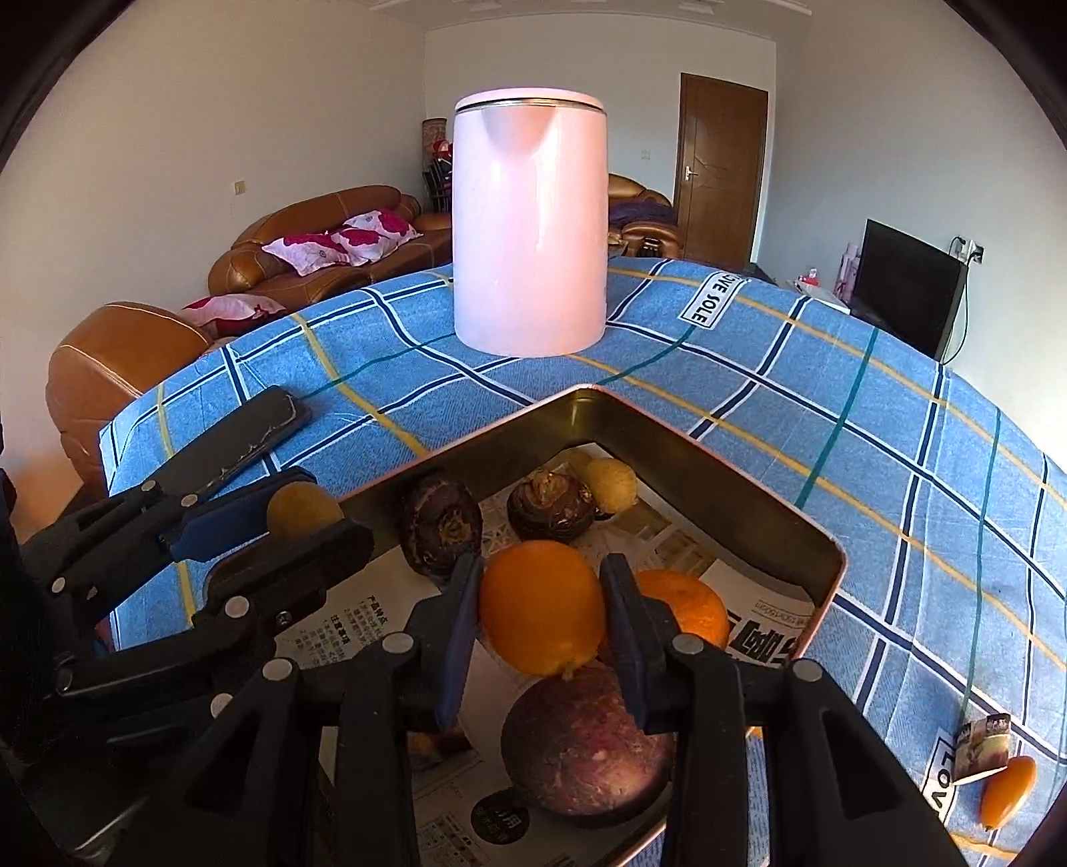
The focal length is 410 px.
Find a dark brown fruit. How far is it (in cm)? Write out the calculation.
Location: (553, 507)
Endpoints: (507, 503), (595, 508)
Size in pixels = √((595 - 507)² + (508 - 503)²) = 88 px
Actual size ≈ 3.8 cm
Distance = focal length · actual size / size in pixels = 410 · 3.8 / 88 = 17.7 cm
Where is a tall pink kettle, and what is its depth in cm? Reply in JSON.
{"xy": [527, 149], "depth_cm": 21.7}
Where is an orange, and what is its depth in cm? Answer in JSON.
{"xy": [542, 600], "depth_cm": 9.5}
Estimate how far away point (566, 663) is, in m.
0.093
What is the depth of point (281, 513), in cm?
10.9
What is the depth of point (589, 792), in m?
0.072
